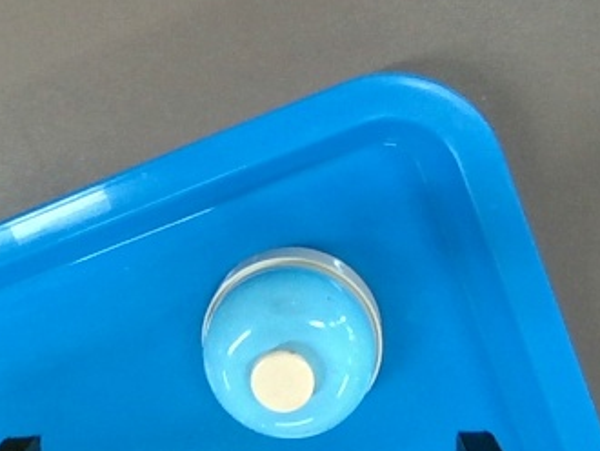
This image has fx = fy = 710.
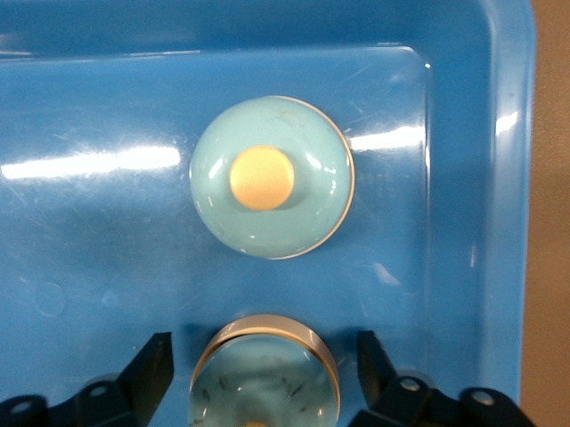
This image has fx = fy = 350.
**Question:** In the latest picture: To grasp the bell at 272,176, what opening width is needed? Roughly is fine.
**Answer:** 2 in

